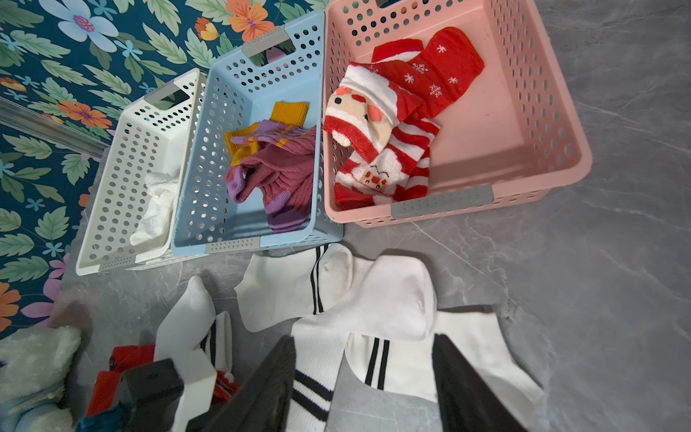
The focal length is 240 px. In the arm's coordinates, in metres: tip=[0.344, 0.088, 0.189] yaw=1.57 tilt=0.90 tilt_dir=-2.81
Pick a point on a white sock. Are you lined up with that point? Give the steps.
White sock: pixel (289, 287)
Where the gripper would land if lowered straight down: (423, 326)
Error right in the picture ≈ -0.168 m
Error up in the picture ≈ 0.040 m
Picture right, in the arm's axes = (cos(yaw), sin(yaw)) = (cos(1.57), sin(1.57)) = (0.001, 1.000)
Picture up, in the arm's axes = (-sin(yaw), cos(yaw)) = (-1.000, 0.001)
Move = error right × picture right + error up × picture up = -0.168 × (0.001, 1.000) + 0.040 × (-1.000, 0.001) = (-0.040, -0.168) m
New position = tip + move = (0.344, 0.088) + (-0.040, -0.168) = (0.304, -0.080) m
Distance to move = √((-0.040)² + (-0.168)²) = 0.173 m
Lined up (within 0.02 m)? 0.173 ≥ 0.02, so no
